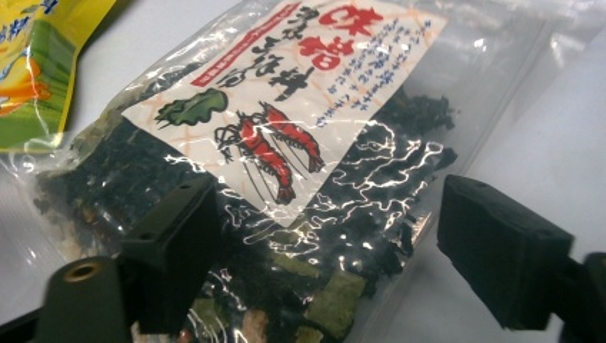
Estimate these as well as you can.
seaweed bag visible? (yes/no)
Answer:
yes
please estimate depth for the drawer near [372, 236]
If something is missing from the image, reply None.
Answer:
None
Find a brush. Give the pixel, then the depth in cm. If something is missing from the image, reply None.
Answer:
None
